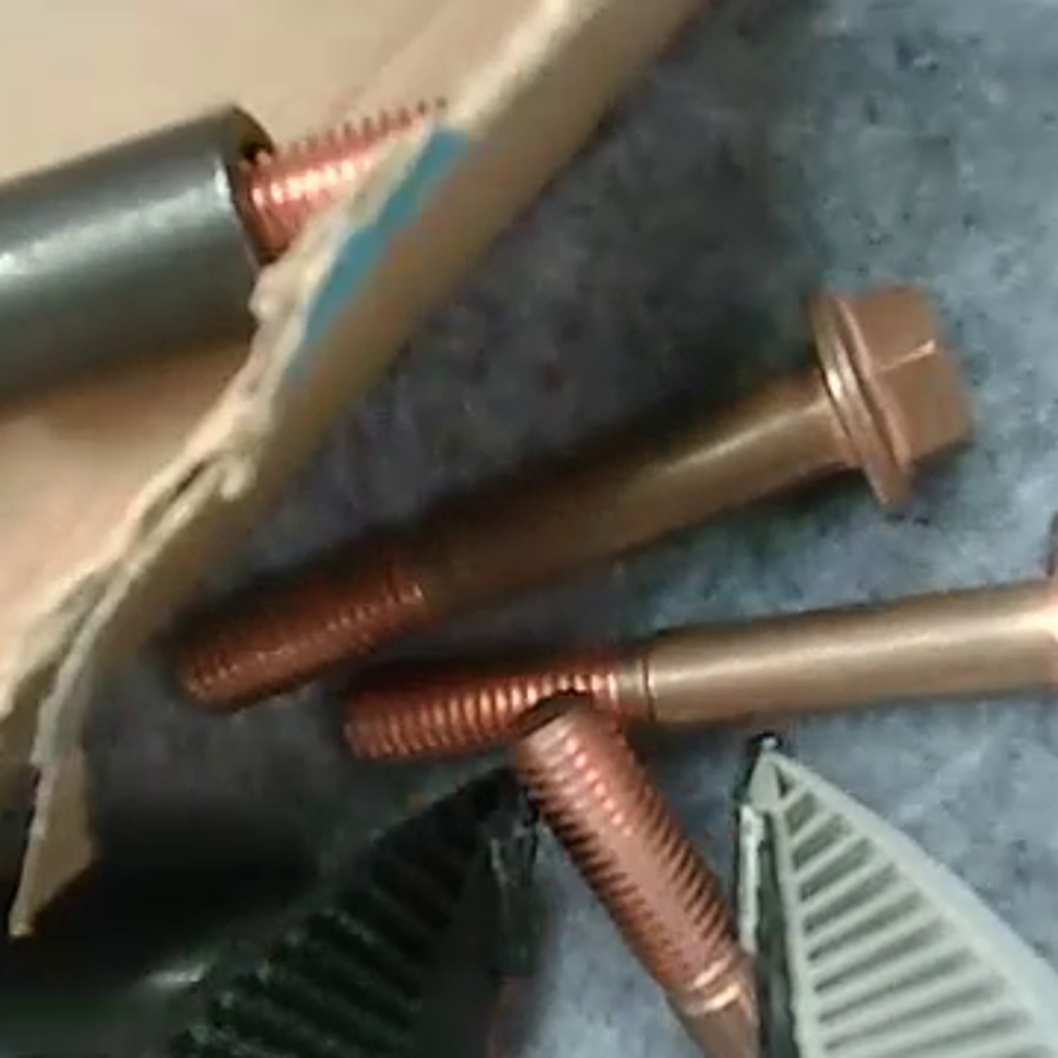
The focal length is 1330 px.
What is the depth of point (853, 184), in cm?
11.5
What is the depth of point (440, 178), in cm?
7.1
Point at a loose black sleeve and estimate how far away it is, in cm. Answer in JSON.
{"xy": [36, 974], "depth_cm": 12.7}
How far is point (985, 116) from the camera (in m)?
0.113
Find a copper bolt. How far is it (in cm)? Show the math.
Pixel: (652, 897)
Edge pixels: (623, 937), (715, 878)
Size in the image = √((715 - 623)² + (937 - 878)²) = 109 px
True size ≈ 1.0 cm
Distance = focal length · true size / size in the image = 1330 · 1.0 / 109 = 12.2 cm
